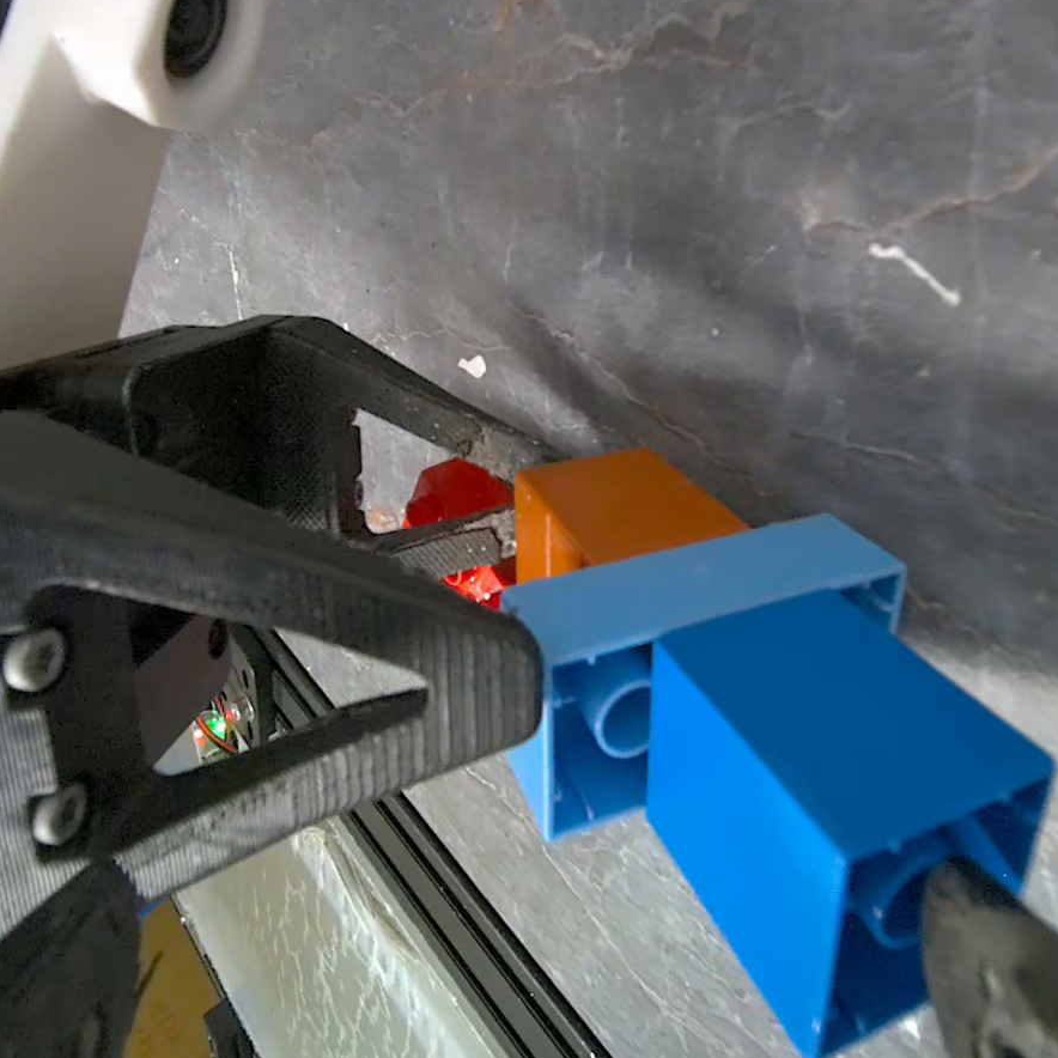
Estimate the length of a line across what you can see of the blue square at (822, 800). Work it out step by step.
Real span ≈ 4.3 cm
Opposite edges: (692, 885), (976, 701)
Span in the image = √((976 − 692)² + (885 − 701)²) = 338 px
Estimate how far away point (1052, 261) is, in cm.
11.0
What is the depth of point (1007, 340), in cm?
11.7
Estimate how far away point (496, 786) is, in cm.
26.3
